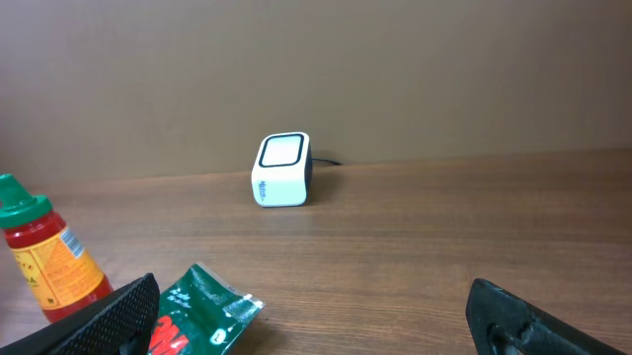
Looking through the camera, the spot at x=568, y=287 is about 30.6 cm away.
Comparing how far the spot at x=369, y=56 and the spot at x=51, y=86 are from the camera, the nearer is the spot at x=369, y=56.
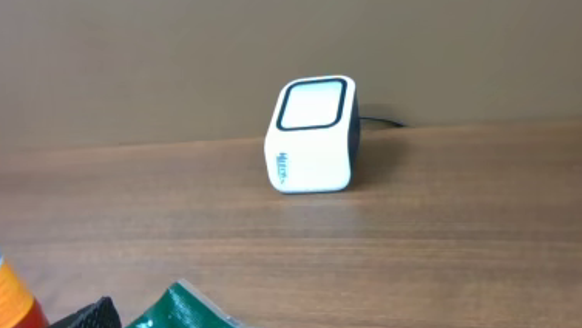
Looking through the camera, the spot at x=246, y=269 is about 44.4 cm away.
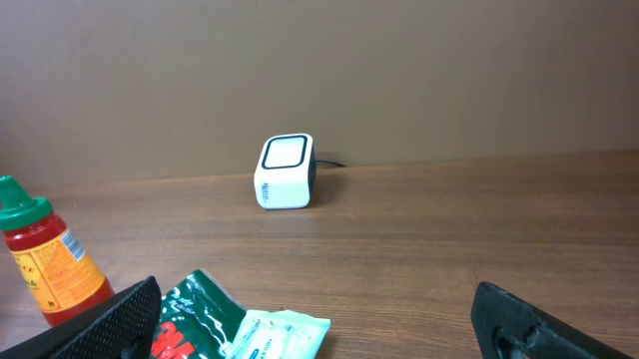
Looking through the camera, the spot at x=35, y=231 is about 29.5 cm away.
